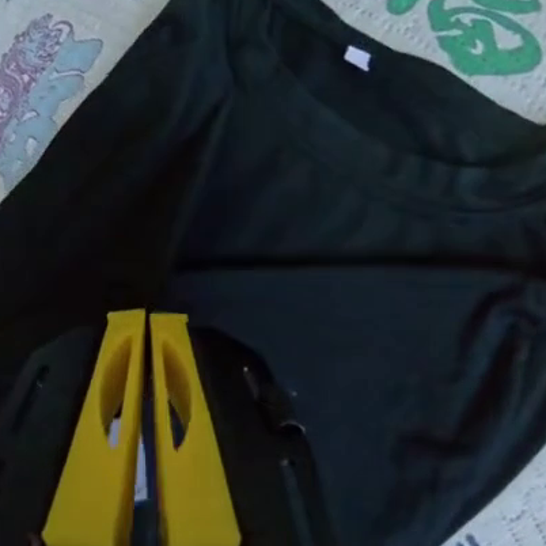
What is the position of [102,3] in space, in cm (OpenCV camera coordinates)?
(-13.5, -25.9, 28.8)

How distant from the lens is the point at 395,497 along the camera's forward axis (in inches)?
7.42

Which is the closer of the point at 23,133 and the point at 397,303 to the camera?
the point at 397,303

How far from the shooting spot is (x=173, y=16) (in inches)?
9.14

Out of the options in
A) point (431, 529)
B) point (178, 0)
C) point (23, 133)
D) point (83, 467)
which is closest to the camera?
point (83, 467)

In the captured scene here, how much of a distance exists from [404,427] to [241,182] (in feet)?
0.531

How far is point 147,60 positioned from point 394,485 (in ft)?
1.019

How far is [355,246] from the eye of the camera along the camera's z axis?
20.3 cm

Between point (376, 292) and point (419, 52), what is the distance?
0.134 meters

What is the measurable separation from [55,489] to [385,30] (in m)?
0.258

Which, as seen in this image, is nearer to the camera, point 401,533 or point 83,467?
point 83,467

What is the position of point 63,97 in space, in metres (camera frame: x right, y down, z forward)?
(-0.178, -0.169, 0.295)

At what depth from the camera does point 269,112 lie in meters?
0.218

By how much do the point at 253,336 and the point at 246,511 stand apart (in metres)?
0.161

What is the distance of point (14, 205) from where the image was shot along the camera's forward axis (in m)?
0.289

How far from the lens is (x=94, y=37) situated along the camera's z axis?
0.943 ft

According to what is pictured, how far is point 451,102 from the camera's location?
18.5 cm

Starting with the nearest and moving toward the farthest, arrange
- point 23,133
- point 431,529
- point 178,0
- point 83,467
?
point 83,467, point 431,529, point 178,0, point 23,133

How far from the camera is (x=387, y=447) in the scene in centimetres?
19.3

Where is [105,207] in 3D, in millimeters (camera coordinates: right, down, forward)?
(-117, -50, 253)

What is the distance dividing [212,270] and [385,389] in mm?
118

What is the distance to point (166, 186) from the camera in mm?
240

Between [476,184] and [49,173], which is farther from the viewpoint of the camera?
[49,173]
